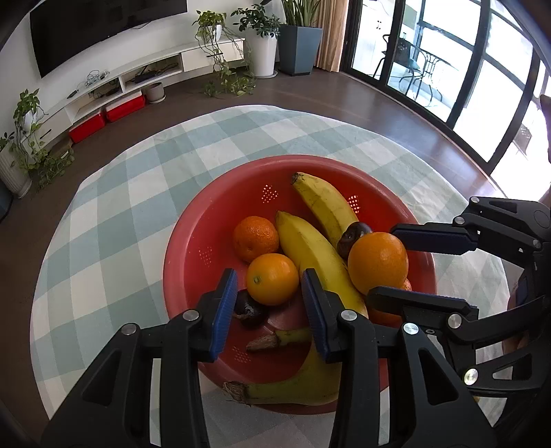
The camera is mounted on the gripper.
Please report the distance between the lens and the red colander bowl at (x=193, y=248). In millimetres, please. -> 141
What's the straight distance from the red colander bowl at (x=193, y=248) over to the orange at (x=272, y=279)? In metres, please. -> 0.058
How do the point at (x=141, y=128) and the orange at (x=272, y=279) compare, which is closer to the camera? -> orange at (x=272, y=279)
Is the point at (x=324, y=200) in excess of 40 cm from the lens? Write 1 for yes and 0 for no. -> 0
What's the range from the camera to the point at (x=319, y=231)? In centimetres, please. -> 18.2
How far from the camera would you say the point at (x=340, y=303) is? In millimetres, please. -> 88
